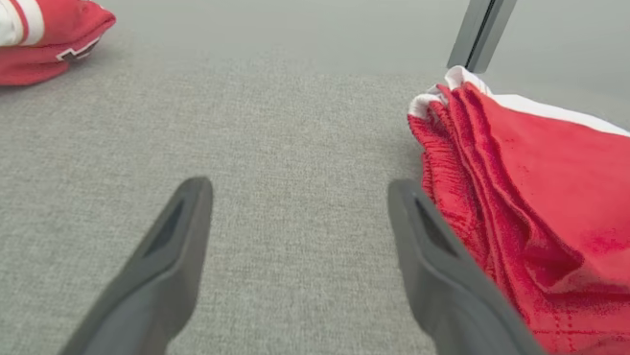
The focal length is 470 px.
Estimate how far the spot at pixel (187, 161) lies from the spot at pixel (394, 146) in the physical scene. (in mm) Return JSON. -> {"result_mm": 120}
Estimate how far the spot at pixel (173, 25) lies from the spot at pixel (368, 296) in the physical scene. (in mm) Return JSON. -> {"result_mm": 594}
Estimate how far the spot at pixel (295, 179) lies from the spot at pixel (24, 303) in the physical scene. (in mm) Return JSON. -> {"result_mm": 128}
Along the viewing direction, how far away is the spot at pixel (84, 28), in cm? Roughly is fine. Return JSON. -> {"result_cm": 29}
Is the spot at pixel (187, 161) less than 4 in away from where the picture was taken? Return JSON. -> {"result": false}
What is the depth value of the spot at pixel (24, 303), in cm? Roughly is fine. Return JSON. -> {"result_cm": 17}
